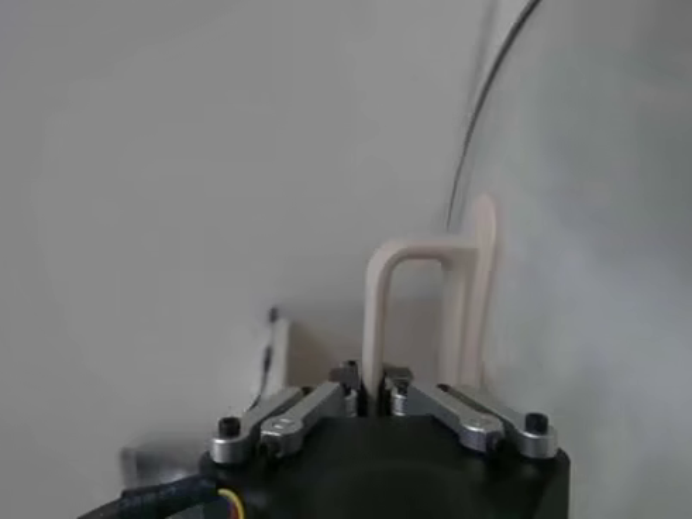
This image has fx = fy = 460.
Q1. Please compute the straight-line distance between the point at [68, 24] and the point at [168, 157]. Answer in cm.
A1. ~15.5 centimetres

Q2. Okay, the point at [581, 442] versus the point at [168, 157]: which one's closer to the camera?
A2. I'd say the point at [581, 442].

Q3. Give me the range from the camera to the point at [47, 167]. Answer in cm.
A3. Close to 52.2 centimetres.

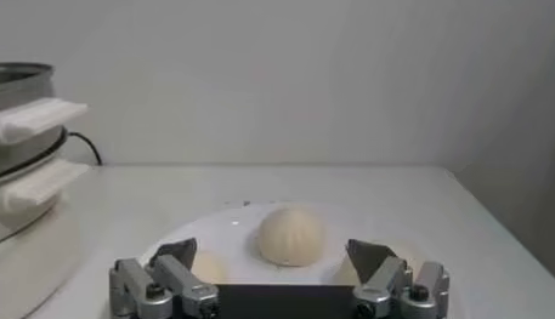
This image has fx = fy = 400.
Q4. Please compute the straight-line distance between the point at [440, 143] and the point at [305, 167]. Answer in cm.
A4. ~23.9 centimetres

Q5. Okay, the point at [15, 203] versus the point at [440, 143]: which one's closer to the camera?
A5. I'd say the point at [15, 203].

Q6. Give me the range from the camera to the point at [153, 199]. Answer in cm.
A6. Close to 61.7 centimetres.

